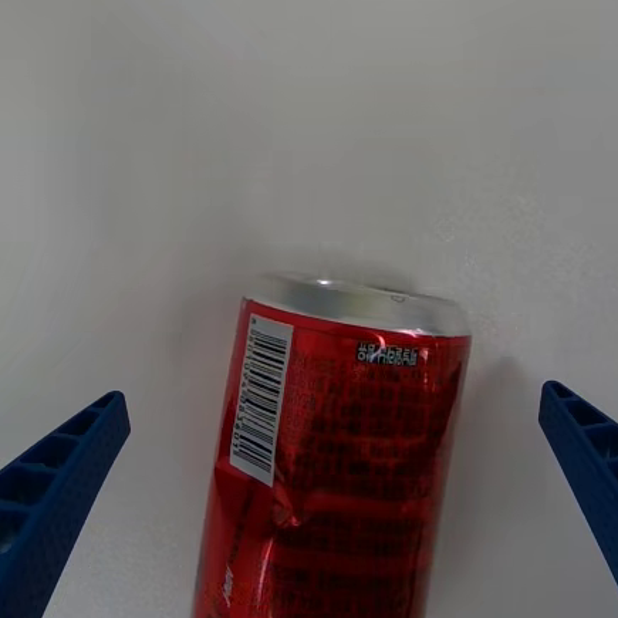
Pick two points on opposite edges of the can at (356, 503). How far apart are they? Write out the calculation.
Physical size ≈ 4.8 cm
Opposite edges: (212, 479), (437, 517)
Apparent size = √((437 - 212)² + (517 - 479)²) = 228 px
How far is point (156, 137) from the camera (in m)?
0.16
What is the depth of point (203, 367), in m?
0.16
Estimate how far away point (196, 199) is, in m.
0.16
